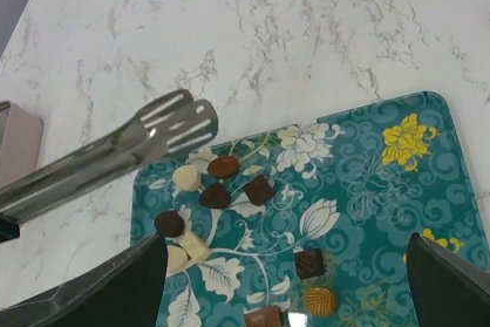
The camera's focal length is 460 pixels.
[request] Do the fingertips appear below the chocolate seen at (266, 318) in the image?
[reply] No.
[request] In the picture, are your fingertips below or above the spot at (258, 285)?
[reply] In the picture, the fingertips are above the spot at (258, 285).
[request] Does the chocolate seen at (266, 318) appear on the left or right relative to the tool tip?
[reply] My answer: left.
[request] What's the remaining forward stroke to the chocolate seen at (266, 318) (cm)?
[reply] About 10.6 cm along the axis.
